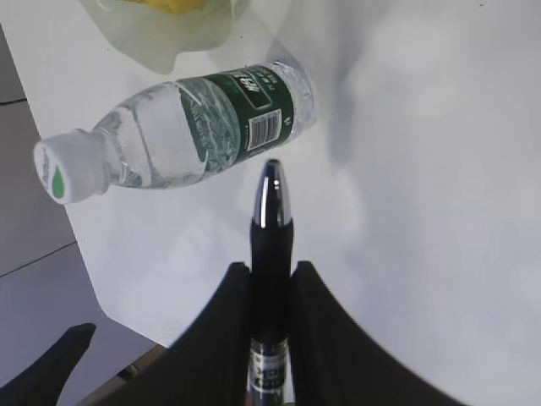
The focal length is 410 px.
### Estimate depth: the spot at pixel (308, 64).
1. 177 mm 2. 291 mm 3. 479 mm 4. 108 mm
2

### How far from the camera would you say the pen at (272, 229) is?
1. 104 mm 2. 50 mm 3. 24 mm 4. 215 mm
1

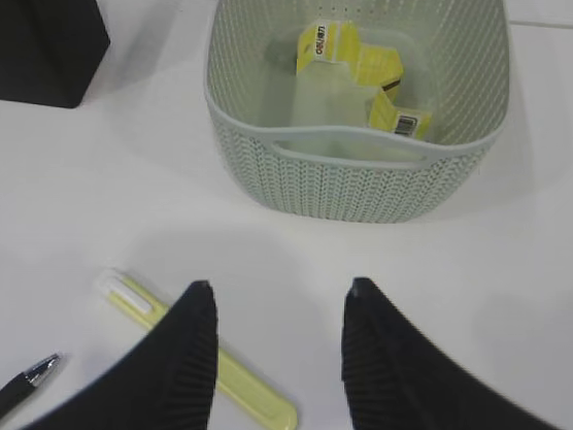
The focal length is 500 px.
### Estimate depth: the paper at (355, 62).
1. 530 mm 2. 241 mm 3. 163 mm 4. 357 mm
4

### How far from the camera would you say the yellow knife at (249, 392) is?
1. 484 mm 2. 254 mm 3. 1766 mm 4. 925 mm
2

